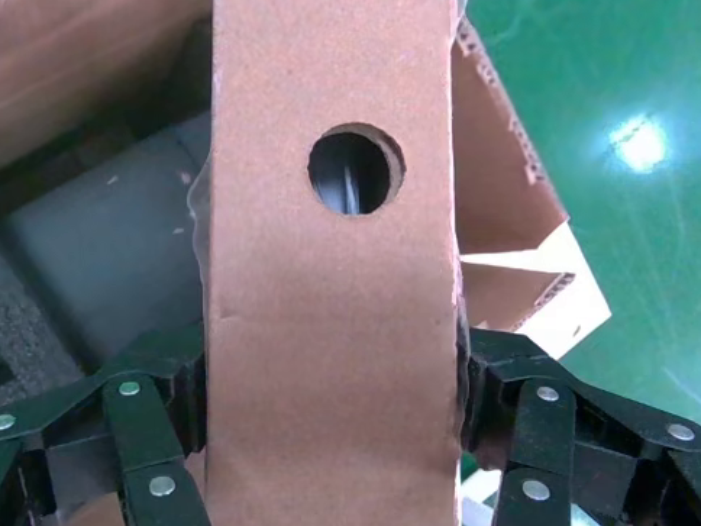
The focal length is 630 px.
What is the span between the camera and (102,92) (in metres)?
0.496

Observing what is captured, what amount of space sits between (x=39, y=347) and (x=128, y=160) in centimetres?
18.0

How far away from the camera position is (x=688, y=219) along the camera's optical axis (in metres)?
0.762

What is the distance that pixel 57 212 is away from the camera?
0.508 metres

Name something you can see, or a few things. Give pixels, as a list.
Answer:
- box [328, 81]

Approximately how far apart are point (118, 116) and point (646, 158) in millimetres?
565

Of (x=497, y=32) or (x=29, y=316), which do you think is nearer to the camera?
(x=29, y=316)

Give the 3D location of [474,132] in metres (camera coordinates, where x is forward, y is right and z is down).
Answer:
(0.418, 0.078, -0.083)

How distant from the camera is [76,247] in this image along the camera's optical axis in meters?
0.513

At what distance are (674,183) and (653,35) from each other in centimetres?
16.4

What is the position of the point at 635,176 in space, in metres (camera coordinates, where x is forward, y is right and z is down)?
(0.731, 0.312, -0.095)

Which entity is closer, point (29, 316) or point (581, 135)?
point (29, 316)

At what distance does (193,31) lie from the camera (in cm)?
48.7

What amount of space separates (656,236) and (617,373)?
16.0 cm

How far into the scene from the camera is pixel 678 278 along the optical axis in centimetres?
76.0

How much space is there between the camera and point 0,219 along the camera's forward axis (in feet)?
1.627

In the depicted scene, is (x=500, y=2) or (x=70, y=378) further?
(x=500, y=2)

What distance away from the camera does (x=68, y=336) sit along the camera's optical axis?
0.516 meters
